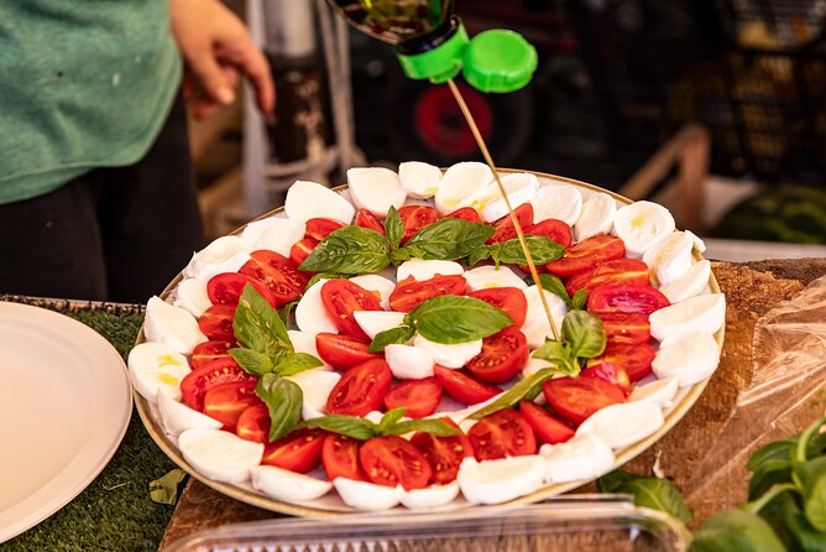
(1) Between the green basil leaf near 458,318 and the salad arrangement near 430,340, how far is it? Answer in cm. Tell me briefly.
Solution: About 2.3 cm.
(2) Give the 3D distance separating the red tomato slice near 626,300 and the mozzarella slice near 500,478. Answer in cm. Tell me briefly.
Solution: Approximately 19.2 cm.
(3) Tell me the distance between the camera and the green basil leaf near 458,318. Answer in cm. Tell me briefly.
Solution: About 102.1 cm.
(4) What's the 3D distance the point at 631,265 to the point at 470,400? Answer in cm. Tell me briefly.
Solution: Roughly 16.5 cm.
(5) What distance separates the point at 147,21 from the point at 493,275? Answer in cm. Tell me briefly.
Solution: roughly 45.2 cm
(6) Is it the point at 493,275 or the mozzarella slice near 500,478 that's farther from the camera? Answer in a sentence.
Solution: The point at 493,275 is the more distant one.
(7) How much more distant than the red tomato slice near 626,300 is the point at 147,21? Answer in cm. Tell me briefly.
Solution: Around 30.8 cm, I think.
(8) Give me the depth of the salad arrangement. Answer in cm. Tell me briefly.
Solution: About 101.9 cm from the camera.
